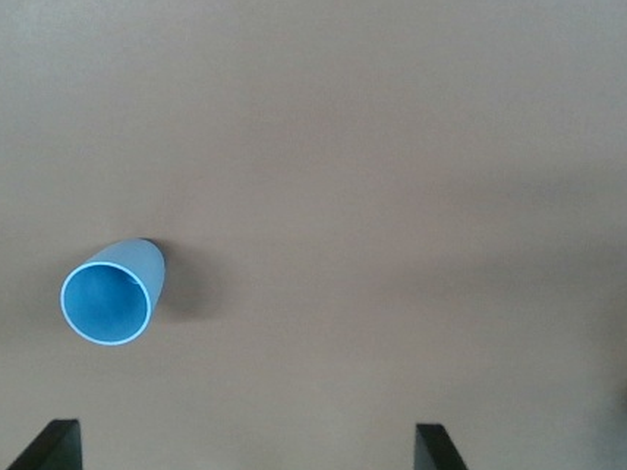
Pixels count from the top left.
Give the along-axis distance from the fingertip plane to the blue cup @ x=109, y=295. (Unit: m)
Answer:
~0.386m.
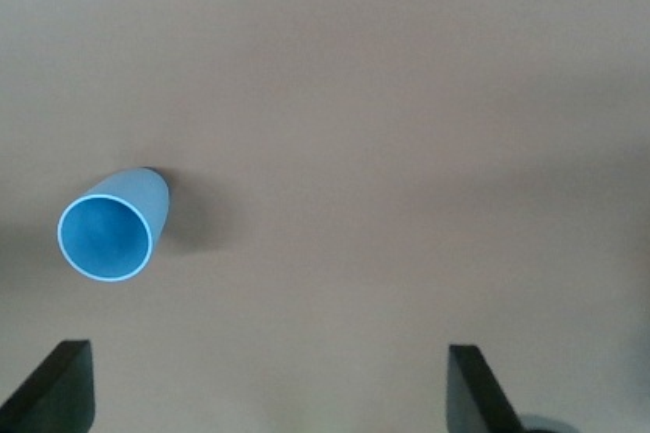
Give the along-axis distance from the fingertip plane to the blue cup @ x=113, y=226. (Unit: m)
Answer:
~0.391m.
